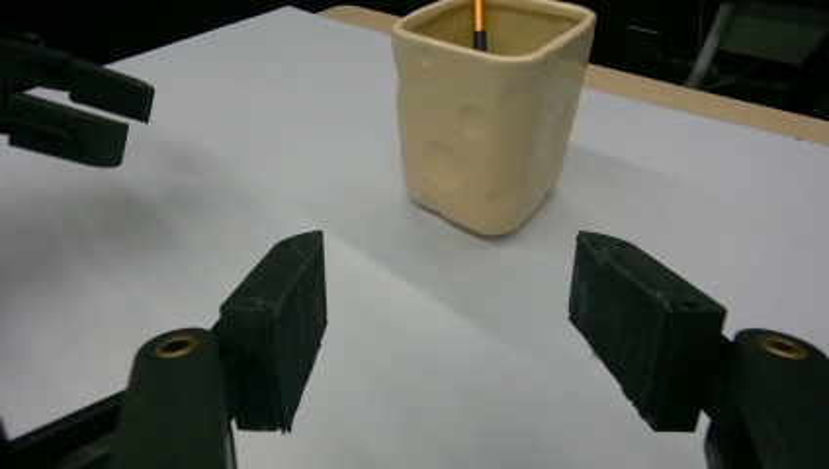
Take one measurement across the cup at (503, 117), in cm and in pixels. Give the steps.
Actual size: about 9.5 cm
Edge pixels: (399, 117), (573, 117)
Size in pixels = 573 - 399 = 174 px
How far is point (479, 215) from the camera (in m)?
0.235
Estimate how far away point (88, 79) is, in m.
0.236
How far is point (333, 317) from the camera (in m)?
0.218
